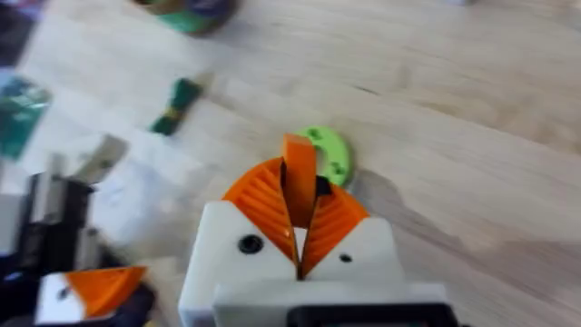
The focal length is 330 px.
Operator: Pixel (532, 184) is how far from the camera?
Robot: 32.1cm
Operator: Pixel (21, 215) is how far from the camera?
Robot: 31.5cm
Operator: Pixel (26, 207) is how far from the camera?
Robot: 31.7cm
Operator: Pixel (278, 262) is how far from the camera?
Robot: 13.7cm
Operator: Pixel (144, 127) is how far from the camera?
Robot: 55.5cm
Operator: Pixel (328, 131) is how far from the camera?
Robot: 39.9cm
